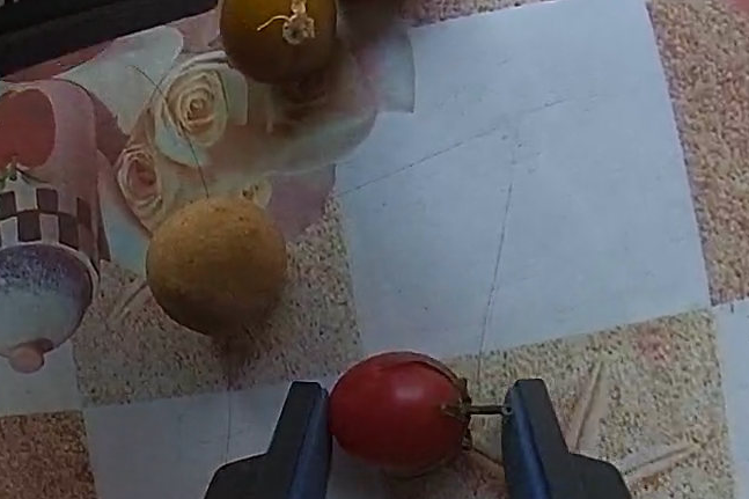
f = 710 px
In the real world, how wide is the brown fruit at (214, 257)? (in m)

roughly 0.025 meters

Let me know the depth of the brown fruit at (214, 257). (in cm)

I'd say 11.6 centimeters.

